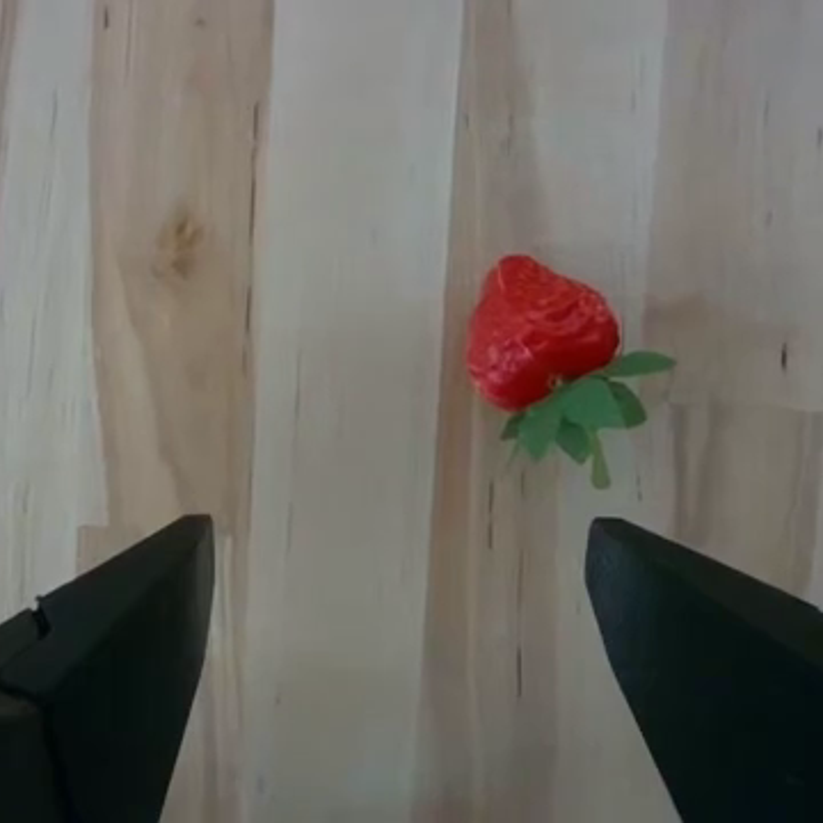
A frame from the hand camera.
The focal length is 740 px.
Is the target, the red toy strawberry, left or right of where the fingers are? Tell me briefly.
Right!
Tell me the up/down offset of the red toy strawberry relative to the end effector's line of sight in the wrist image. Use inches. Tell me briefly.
Roughly 0.5 inches up.
